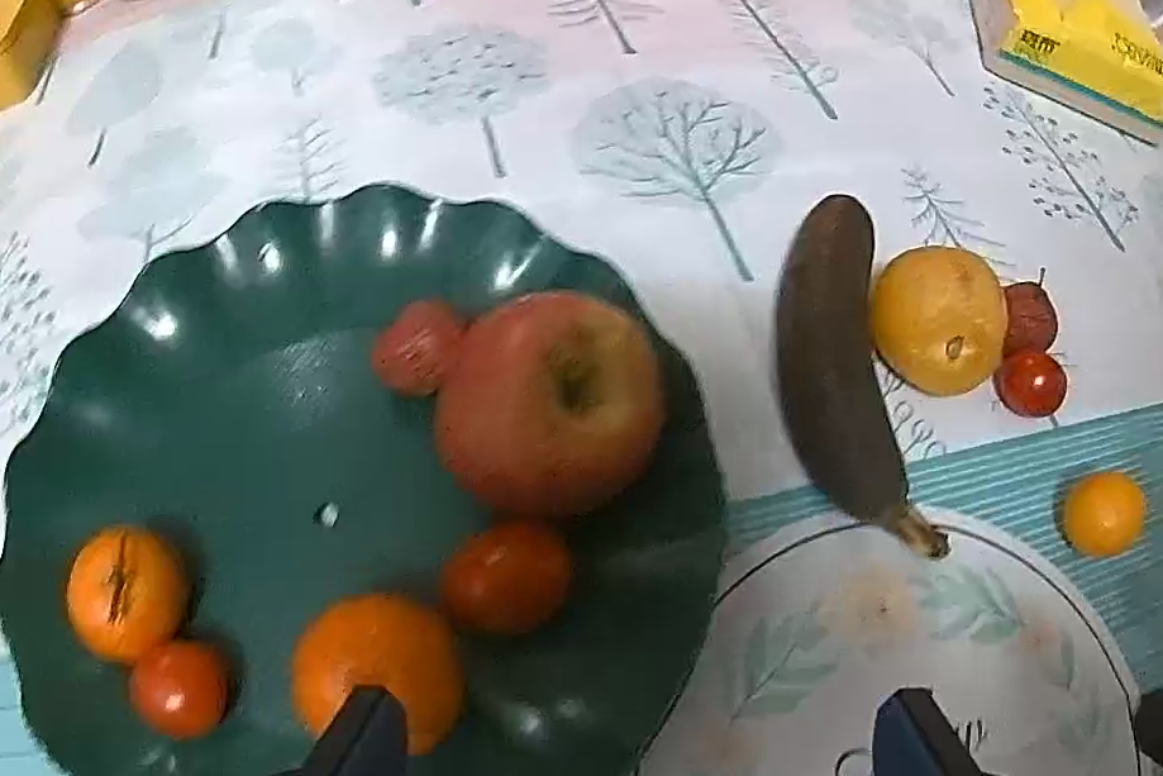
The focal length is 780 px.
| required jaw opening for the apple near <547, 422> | 60 millimeters. |
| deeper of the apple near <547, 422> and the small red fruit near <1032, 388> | The small red fruit. |
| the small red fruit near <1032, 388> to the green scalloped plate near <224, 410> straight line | 301 millimeters. |
